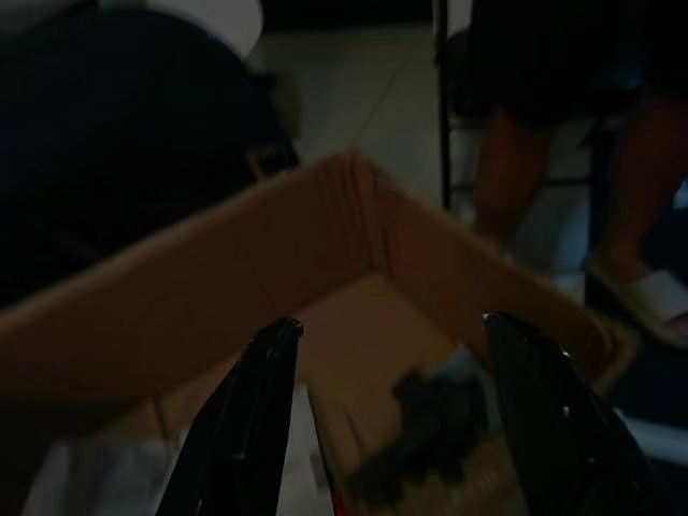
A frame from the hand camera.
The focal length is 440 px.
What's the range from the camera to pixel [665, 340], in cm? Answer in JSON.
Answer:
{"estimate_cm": 83.2}
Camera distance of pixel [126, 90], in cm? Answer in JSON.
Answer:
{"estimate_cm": 46.7}
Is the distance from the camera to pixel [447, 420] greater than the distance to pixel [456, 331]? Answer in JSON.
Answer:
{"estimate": false}
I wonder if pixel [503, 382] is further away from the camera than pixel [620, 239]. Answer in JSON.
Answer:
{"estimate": false}
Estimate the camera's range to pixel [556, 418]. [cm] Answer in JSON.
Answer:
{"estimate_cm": 7.5}
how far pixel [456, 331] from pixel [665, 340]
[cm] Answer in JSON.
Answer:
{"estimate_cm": 66.8}
